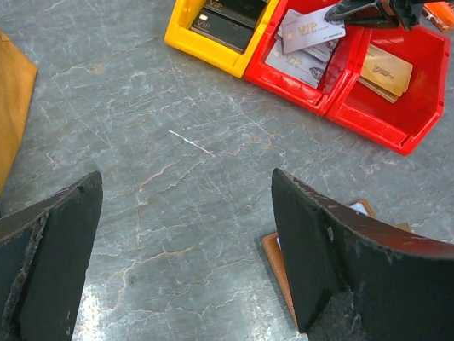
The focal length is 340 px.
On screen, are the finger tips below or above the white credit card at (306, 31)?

below

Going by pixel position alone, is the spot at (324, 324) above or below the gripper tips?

below

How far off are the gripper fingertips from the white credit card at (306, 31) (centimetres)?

41.8 centimetres

